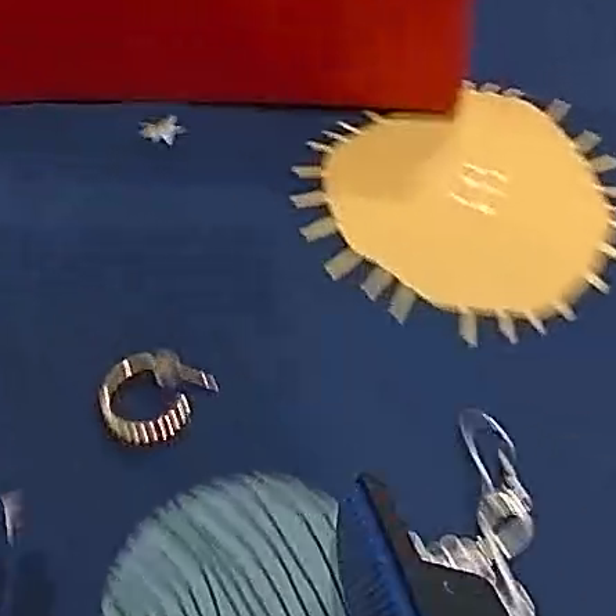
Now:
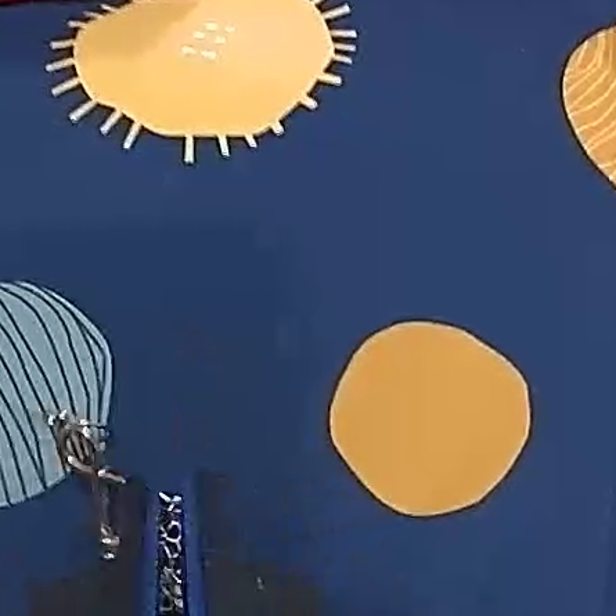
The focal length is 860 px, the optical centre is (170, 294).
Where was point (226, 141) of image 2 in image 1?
[510, 323]
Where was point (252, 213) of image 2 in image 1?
[542, 414]
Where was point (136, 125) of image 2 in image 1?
[406, 290]
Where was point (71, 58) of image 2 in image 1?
[321, 193]
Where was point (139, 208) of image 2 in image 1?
[415, 395]
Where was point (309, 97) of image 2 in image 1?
[599, 277]
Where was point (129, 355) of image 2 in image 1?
hidden
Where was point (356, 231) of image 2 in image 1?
out of view
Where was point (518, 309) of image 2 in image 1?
out of view
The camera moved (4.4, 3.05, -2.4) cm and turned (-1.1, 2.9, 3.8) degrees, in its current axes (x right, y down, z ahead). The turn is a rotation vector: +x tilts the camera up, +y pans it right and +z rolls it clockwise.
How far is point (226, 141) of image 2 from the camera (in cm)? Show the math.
In image 1: (510, 323)
Lens distortion: too large to triangulate
Estimated depth: about 18.0 cm
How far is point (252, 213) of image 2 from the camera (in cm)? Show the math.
In image 1: (542, 414)
Lens distortion: too large to triangulate
Estimated depth: about 16.9 cm
